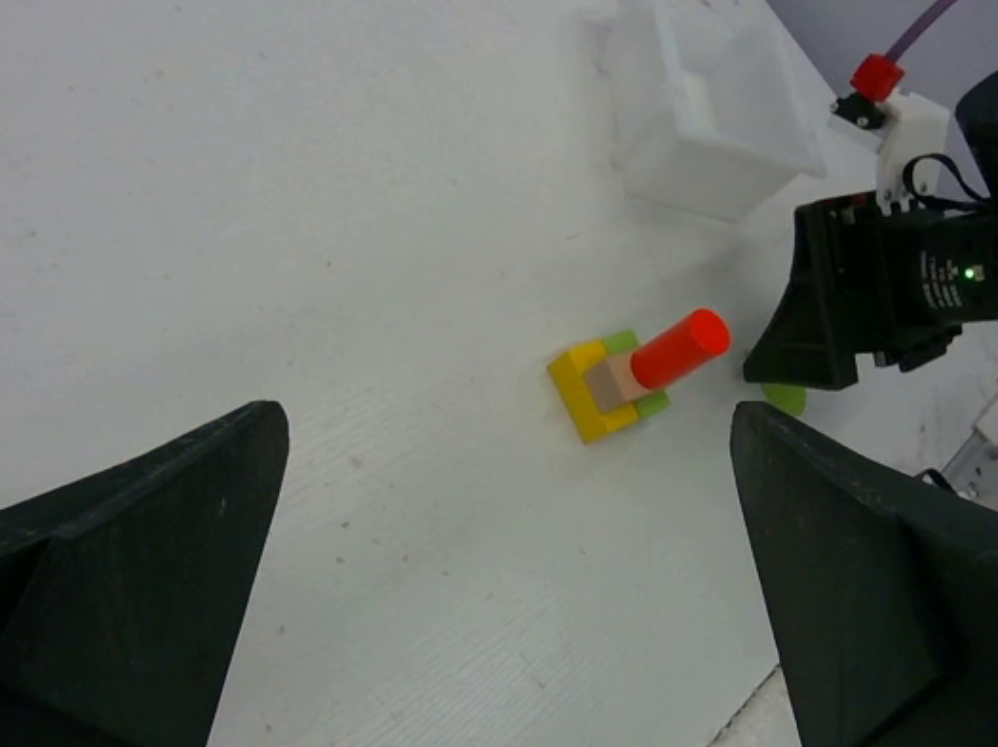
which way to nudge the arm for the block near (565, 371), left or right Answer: I'm going with right.
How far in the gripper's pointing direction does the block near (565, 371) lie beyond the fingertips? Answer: 17.4 centimetres or so.
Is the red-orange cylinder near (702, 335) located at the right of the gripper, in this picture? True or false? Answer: True.
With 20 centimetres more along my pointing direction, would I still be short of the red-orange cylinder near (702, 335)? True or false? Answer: False.
